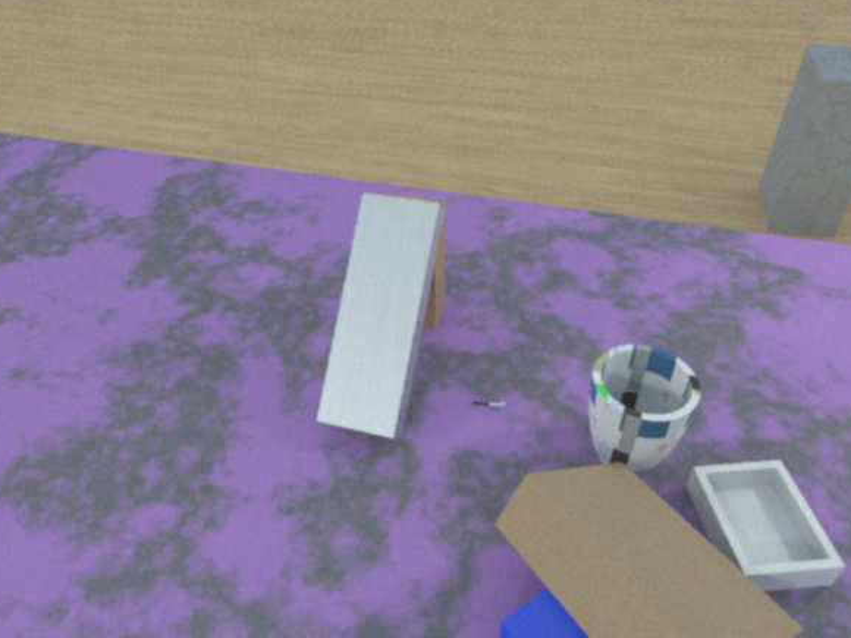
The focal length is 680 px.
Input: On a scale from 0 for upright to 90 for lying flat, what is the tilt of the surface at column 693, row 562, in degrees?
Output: 57 deg
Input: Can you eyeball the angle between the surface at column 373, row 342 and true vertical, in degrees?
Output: 47 deg
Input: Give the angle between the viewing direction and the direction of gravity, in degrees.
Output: 48 deg
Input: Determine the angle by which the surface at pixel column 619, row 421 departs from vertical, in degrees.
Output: 2 deg
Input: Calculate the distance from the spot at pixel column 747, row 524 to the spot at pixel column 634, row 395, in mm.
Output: 104 mm
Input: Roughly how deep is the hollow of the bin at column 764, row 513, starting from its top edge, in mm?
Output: 16 mm
